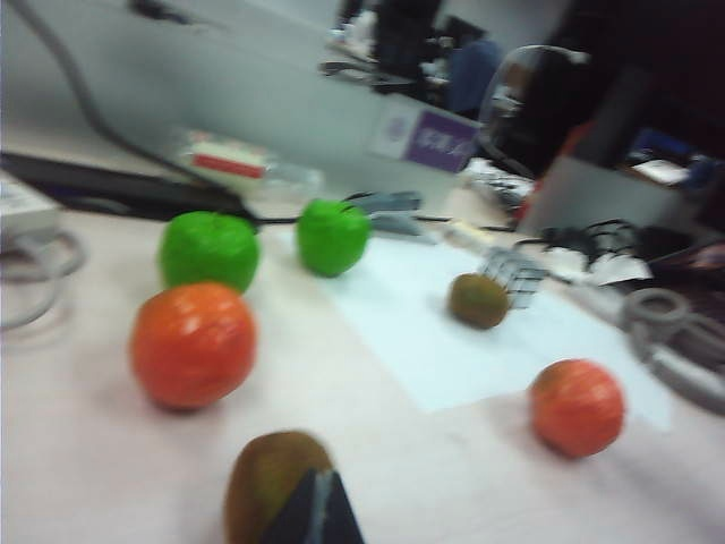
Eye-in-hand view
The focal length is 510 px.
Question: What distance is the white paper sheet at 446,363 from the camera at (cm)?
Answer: 49.7 centimetres

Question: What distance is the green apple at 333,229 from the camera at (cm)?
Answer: 52.5 centimetres

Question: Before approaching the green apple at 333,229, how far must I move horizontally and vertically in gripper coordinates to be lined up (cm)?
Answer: Left: 3.4 centimetres, down: 13.6 centimetres

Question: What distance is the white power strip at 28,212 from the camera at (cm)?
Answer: 37.8 centimetres

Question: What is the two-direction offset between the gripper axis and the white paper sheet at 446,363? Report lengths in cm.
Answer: Right: 7.8 centimetres, down: 23.7 centimetres

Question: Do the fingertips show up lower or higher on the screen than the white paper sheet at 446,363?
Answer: Lower

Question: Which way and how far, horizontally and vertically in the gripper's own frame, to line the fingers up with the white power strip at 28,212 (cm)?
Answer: Left: 24.5 centimetres, down: 6.5 centimetres

